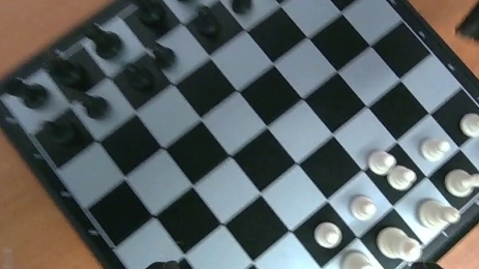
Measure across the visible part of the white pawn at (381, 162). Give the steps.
Actual size ≈ 1.7 cm
Endpoints: (371, 152), (389, 171)
Apparent size = sqrt((389 - 371)^2 + (171 - 152)^2) = 26 px
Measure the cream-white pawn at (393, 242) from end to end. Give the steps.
Actual size ≈ 2.8 cm
Endpoints: (376, 239), (421, 248)
Apparent size = sqrt((421 - 376)^2 + (248 - 239)^2) = 46 px
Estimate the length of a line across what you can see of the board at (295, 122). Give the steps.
Actual size ≈ 27.8 cm
Endpoints: (103, 265), (428, 24)
Apparent size = sqrt((428 - 103)^2 + (265 - 24)^2) = 405 px
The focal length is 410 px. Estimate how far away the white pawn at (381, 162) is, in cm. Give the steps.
Depth = focal length * actual size / apparent size = 410 * 1.7 / 26 = 26.8 cm
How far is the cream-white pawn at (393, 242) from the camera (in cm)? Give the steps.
Depth = focal length * actual size / apparent size = 410 * 2.8 / 46 = 25.0 cm
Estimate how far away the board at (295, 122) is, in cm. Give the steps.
Depth = focal length * actual size / apparent size = 410 * 27.8 / 405 = 28.1 cm
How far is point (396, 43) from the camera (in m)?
0.291
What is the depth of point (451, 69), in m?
0.290
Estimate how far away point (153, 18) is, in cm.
28.1
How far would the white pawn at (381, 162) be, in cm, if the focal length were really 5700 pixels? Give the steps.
Depth = focal length * actual size / apparent size = 5700 * 1.7 / 26 = 372.7 cm
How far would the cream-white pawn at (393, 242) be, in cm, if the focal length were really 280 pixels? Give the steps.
Depth = focal length * actual size / apparent size = 280 * 2.8 / 46 = 17.0 cm
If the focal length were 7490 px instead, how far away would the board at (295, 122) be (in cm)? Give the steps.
Depth = focal length * actual size / apparent size = 7490 * 27.8 / 405 = 514.1 cm
